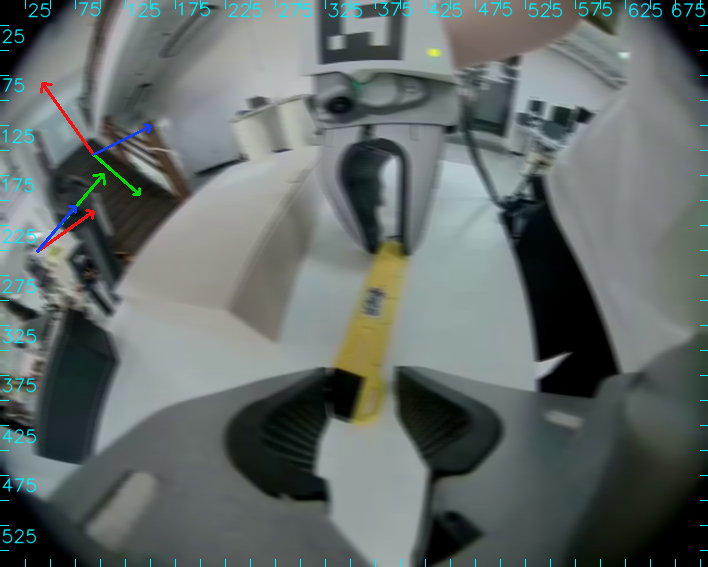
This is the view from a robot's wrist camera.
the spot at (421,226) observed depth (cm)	12.6
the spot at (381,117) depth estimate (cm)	9.1
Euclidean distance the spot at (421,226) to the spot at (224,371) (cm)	19.6
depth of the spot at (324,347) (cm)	12.6
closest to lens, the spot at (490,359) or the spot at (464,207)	spot at (490,359)
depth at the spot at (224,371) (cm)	11.9
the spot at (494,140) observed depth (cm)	237.3
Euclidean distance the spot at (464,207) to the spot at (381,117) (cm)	18.1
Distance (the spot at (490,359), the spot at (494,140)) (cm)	459.6
